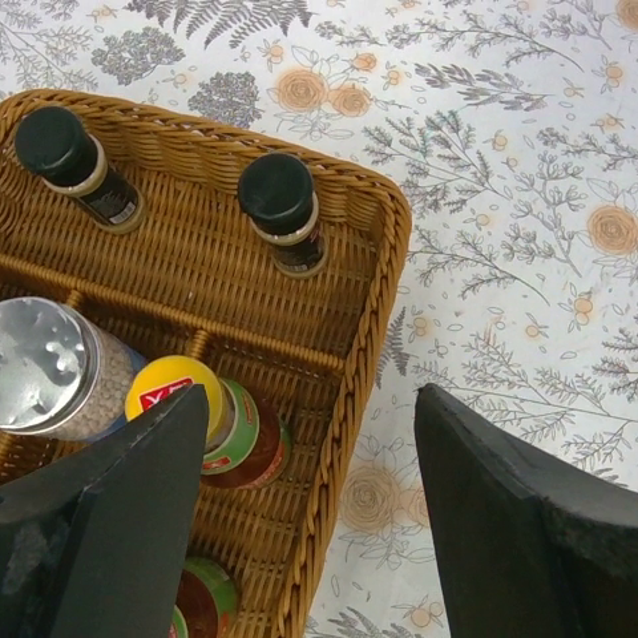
How wide is the black lid near <57, 153> where the fingers would close on it? Answer in m. Just the number.
Answer:
0.039
how far is the wicker tray near <178, 285> from the black lid near <57, 153> in real life
Answer in m. Just the number.
Answer:
0.122
Would you say the black lid near <57, 153> or the jar near <45, 371> is farther from the camera?
Answer:
black lid
